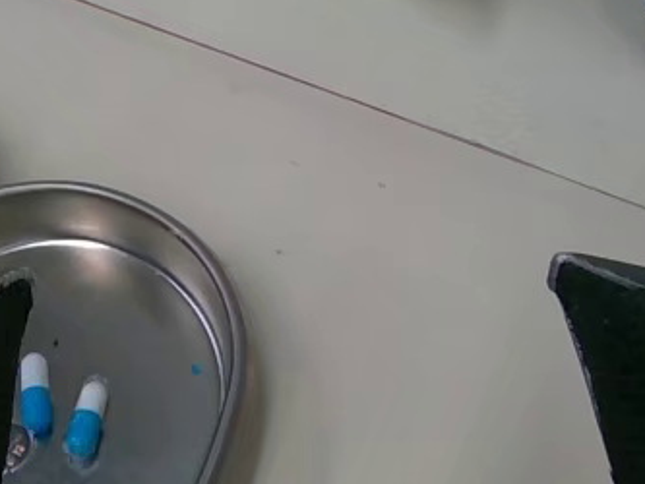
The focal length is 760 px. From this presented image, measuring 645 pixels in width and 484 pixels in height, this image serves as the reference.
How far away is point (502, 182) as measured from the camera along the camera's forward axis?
0.887ft

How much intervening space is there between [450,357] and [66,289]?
110 mm

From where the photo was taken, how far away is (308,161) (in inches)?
10.46

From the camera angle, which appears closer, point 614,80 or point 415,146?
point 415,146

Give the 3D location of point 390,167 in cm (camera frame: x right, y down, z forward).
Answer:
(2.3, -2.6, 26.9)

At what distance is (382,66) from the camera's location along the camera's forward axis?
12.21 inches

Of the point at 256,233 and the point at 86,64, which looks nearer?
the point at 256,233

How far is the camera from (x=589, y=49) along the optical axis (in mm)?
335

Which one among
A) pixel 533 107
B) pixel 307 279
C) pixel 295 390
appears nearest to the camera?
pixel 295 390

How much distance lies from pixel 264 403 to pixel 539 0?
0.815 feet

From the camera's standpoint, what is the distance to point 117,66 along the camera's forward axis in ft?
0.954

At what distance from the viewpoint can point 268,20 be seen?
0.325 metres

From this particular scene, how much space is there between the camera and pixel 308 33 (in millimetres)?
321

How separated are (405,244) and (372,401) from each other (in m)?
0.060

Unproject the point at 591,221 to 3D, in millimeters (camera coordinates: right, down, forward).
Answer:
(89, -7, 263)

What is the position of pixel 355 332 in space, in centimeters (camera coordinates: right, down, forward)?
(0.9, 2.5, 21.7)

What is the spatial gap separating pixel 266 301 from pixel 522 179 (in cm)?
10.8

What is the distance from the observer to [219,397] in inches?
7.50

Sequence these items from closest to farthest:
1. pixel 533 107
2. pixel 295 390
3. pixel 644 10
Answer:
pixel 295 390 → pixel 533 107 → pixel 644 10

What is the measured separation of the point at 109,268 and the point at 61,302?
0.056 ft

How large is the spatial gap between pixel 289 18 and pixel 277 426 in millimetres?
196

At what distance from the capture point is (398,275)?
0.234m

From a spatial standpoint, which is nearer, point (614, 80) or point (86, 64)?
point (86, 64)
